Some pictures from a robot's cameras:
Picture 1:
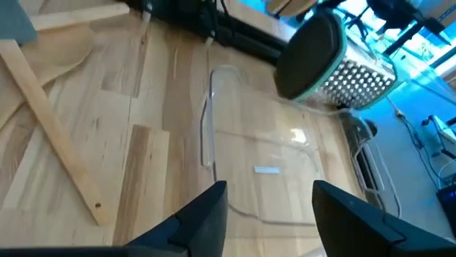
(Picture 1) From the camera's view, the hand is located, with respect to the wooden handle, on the right.
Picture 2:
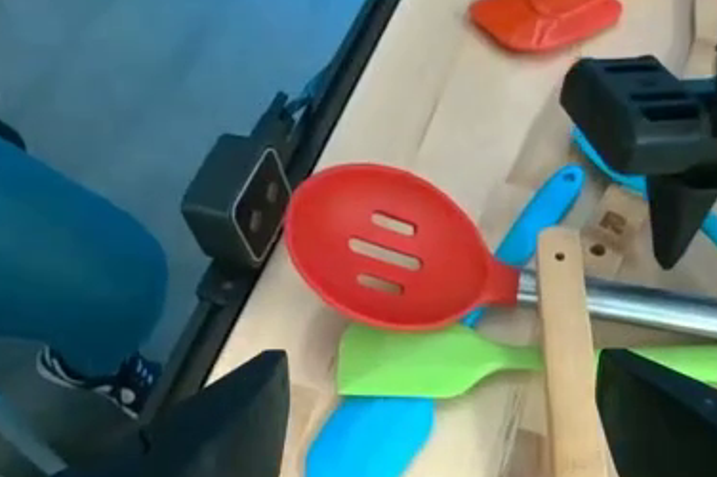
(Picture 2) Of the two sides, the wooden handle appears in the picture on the right.
